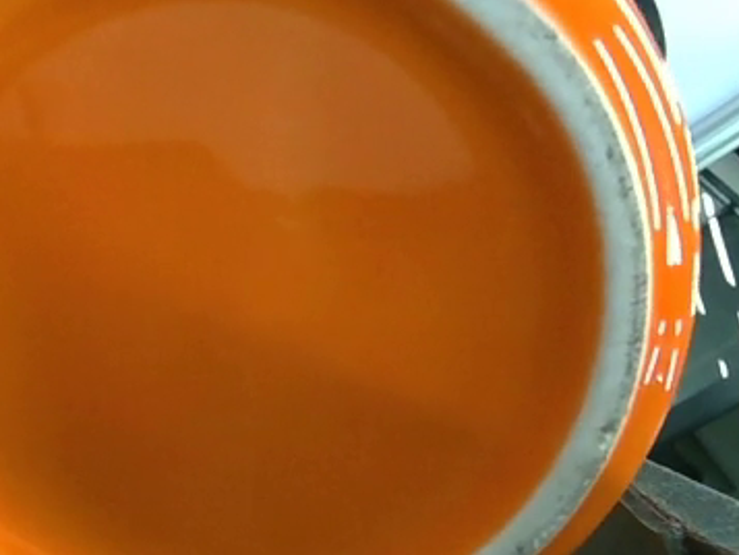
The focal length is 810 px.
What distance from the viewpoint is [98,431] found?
71mm

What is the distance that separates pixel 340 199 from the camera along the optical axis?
0.224ft

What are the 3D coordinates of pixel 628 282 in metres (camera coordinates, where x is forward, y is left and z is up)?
(0.070, -0.021, 0.000)

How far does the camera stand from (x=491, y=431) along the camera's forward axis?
0.244 ft

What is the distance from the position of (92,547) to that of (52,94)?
41mm

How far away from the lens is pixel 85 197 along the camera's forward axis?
0.217ft

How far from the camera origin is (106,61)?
63 millimetres

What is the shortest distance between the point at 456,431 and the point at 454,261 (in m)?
0.016

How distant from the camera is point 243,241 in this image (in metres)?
0.068

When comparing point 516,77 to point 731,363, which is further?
point 731,363

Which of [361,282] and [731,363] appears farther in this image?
[731,363]

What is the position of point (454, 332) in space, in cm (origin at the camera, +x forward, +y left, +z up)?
(7.2, -0.7, -0.5)

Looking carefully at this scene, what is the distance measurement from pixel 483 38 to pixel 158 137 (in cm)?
2.7

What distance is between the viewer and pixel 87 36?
62mm

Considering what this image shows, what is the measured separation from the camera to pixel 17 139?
6.4cm

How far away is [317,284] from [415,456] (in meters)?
0.018

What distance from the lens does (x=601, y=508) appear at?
7.5 centimetres

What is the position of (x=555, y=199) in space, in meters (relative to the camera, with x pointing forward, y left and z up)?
(0.069, -0.015, 0.006)

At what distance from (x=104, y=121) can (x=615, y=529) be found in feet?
0.231

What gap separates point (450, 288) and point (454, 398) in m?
0.010
